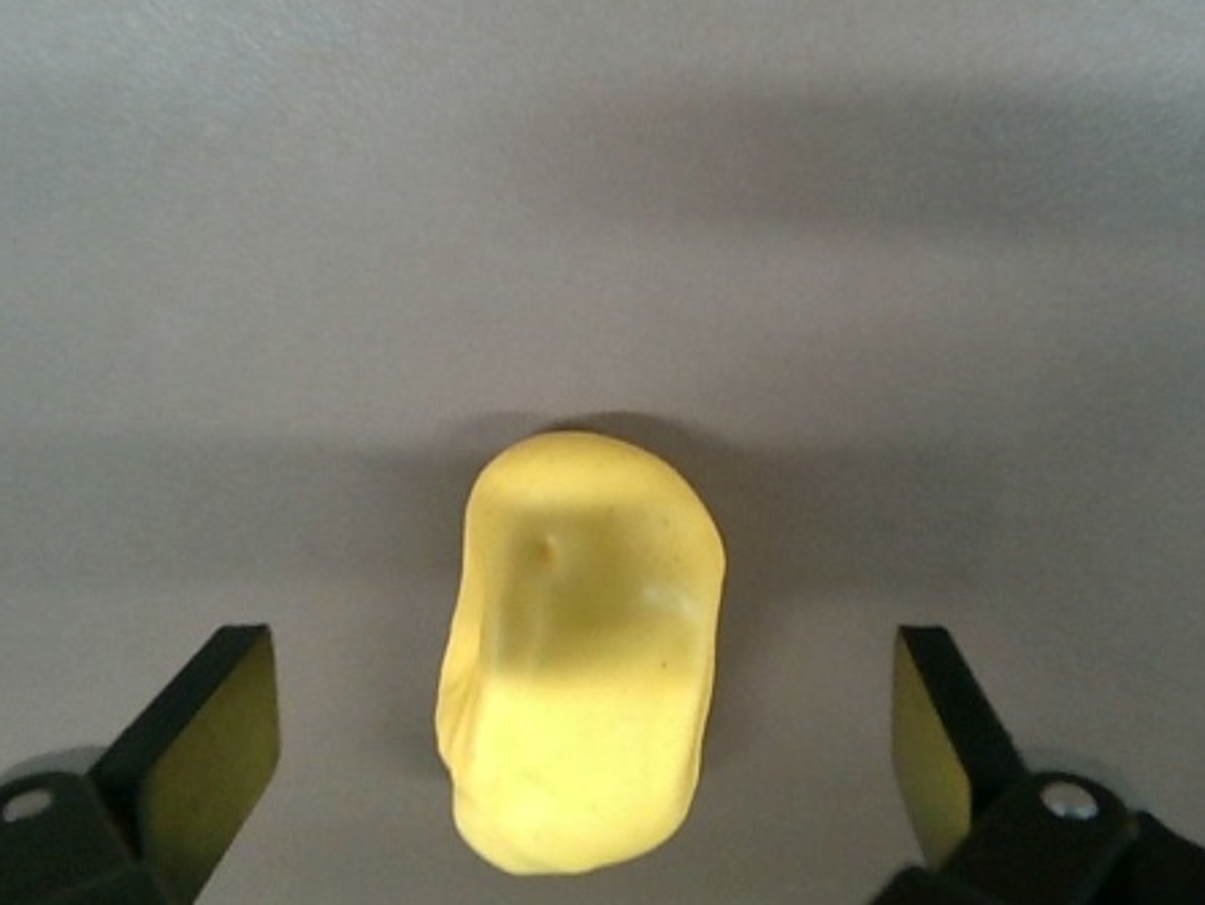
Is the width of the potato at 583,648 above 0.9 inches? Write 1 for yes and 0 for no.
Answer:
1
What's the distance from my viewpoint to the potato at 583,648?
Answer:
18.5 centimetres.
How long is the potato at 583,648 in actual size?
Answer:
8.1 centimetres.
